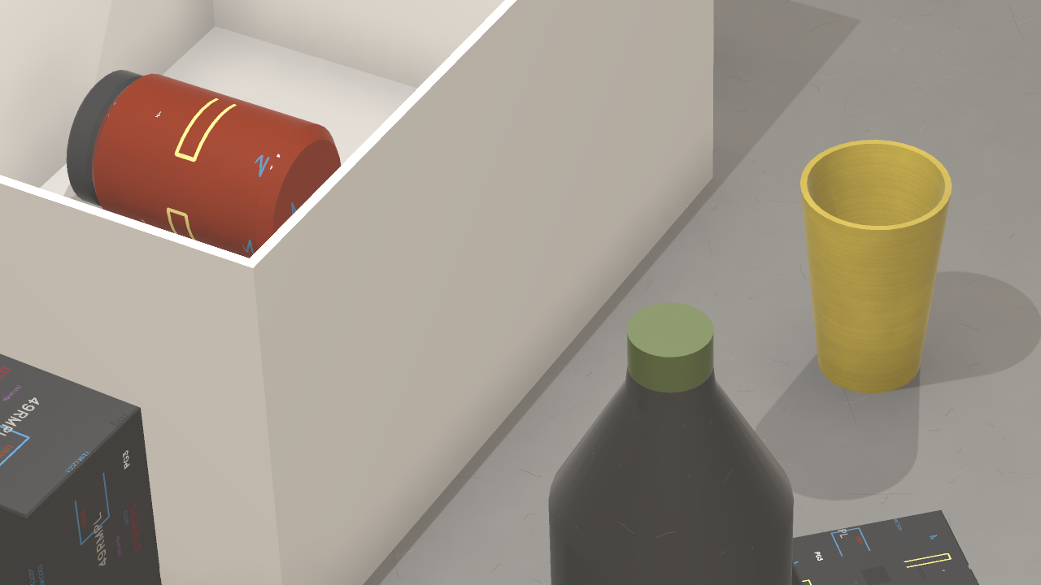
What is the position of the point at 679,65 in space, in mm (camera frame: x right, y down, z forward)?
(77, -109, 1805)

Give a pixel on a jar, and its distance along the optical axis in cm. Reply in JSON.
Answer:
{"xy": [194, 160], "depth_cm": 179.7}

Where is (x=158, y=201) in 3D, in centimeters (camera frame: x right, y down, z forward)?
(-17.5, -4.4, 181.0)

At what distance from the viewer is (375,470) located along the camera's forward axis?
5.360 feet

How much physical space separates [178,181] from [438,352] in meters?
0.209

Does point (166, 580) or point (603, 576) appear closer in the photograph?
point (603, 576)

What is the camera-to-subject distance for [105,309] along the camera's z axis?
1.540 metres

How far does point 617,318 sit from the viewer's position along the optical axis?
179.9 cm

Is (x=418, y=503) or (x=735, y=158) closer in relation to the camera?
(x=418, y=503)

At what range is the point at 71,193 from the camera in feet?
6.183

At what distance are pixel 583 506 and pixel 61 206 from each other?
1.001 feet

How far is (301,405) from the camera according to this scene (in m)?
1.552

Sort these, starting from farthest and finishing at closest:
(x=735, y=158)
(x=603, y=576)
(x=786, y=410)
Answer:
(x=735, y=158) → (x=786, y=410) → (x=603, y=576)

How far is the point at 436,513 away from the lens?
5.553 ft

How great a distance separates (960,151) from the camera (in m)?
1.897

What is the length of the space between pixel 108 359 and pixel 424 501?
0.196 meters

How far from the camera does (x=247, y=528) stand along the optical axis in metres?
1.575

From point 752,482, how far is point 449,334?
14.28 inches
